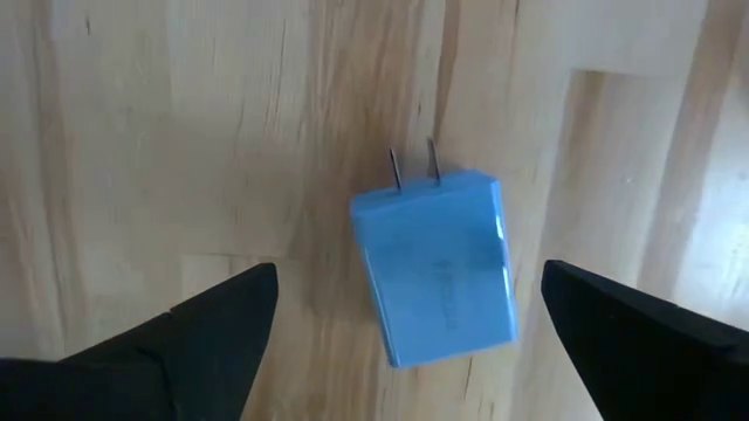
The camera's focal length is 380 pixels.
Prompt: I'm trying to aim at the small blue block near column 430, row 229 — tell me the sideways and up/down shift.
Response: 0.3 cm to the right, then 1.2 cm up.

